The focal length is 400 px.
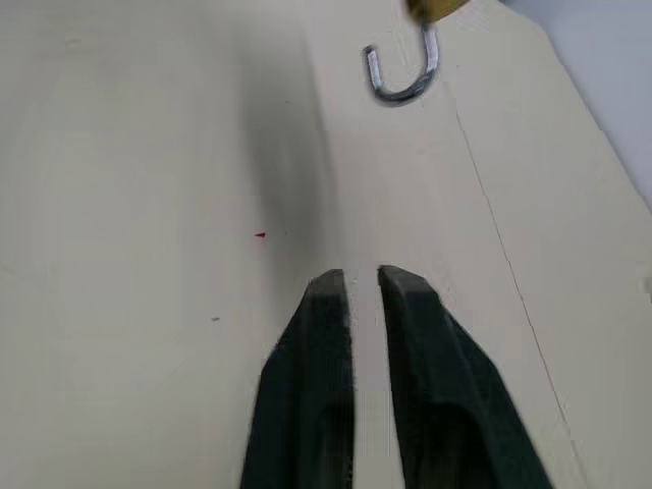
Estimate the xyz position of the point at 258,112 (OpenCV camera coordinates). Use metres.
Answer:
(-0.041, -0.087, 0.264)

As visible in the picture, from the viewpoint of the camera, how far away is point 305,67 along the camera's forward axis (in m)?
0.308

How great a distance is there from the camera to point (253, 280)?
208 millimetres

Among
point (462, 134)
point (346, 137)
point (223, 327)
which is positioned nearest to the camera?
point (223, 327)

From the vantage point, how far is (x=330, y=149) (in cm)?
28.4

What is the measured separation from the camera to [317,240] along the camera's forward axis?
243 mm

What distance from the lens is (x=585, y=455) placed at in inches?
10.50

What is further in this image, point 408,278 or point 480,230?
point 480,230

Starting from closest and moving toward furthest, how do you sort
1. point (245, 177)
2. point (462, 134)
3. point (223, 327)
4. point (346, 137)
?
point (223, 327) < point (245, 177) < point (346, 137) < point (462, 134)

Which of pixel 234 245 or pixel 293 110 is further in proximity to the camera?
pixel 293 110

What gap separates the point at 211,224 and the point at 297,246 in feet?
0.168

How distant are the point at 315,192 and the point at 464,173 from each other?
15.9 cm

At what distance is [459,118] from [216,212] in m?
0.273

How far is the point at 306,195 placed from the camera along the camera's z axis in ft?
0.833

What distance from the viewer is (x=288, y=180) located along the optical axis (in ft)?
0.827

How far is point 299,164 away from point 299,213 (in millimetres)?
38

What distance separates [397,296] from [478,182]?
0.310 m

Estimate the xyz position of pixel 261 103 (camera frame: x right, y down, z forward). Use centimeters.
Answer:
(-4.0, -9.5, 27.0)

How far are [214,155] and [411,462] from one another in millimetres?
200

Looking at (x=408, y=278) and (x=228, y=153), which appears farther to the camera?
(x=228, y=153)

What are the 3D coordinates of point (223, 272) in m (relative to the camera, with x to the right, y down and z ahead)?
(-0.049, 0.014, 0.201)

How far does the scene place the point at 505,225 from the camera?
345 mm

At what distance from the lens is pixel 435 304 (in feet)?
0.243
